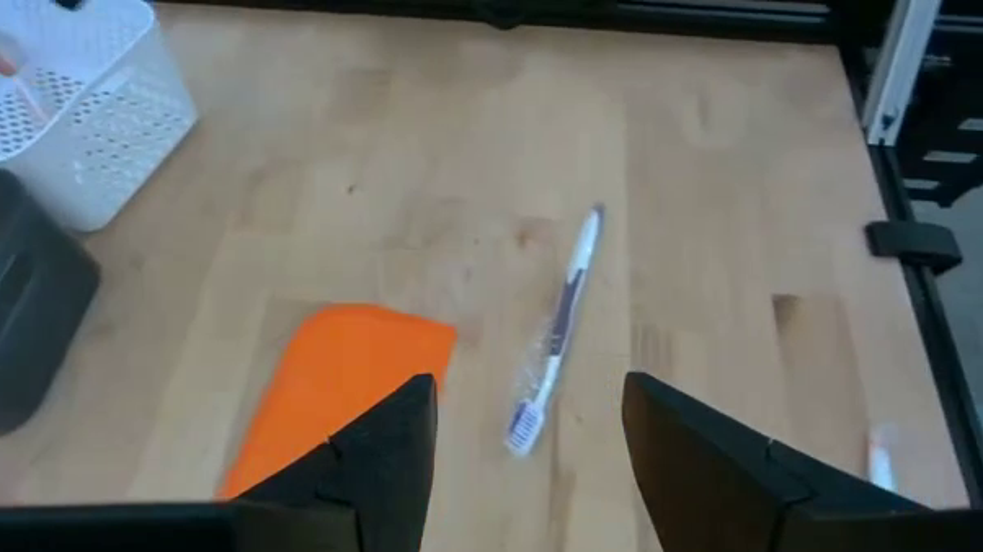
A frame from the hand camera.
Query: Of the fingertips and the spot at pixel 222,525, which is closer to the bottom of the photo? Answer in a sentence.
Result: The spot at pixel 222,525 is nearer the bottom of the photo than the fingertips.
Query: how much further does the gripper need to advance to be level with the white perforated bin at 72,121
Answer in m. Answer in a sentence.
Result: In the pointing direction, the distance still to close between the jaws and the white perforated bin at 72,121 is 0.228 m.
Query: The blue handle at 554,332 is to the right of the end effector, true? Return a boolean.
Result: True
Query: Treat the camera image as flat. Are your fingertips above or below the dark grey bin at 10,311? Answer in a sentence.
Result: In the camera image, the fingertips are below the dark grey bin at 10,311.
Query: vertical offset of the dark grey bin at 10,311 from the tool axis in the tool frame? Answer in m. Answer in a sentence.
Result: The gripper's vertical error to the dark grey bin at 10,311, expressed in its own frame, is 0.046 m down.
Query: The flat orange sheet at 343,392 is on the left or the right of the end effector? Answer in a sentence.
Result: Relative to my fingers, the flat orange sheet at 343,392 is on my left.
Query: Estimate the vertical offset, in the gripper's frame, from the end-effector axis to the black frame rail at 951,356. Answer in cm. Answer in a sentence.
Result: The gripper's vertical error to the black frame rail at 951,356, expressed in its own frame, is 8.8 cm down.
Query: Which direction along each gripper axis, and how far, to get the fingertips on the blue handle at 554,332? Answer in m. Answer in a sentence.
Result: Measured from the fingertips in the tool frame, the blue handle at 554,332 lies 0.037 m to the right, 0.077 m down and 0.209 m forward.
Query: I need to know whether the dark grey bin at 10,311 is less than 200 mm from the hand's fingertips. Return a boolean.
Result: False
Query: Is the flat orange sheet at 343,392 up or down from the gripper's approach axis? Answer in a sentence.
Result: In gripper coordinates, the vertical direction toward the flat orange sheet at 343,392 is down.
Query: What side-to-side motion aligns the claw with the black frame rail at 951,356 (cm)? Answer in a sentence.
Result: The lateral offset of the black frame rail at 951,356 from the gripper fingertips is 28.2 cm to the right.
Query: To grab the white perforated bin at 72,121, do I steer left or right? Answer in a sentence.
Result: To bring the tool in line with the white perforated bin at 72,121, nudge it left.
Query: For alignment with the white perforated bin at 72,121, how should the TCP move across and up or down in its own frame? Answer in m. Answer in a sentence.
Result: The alignment correction needed for the white perforated bin at 72,121 in the tool frame is 0.249 m to the left and 0.049 m up.
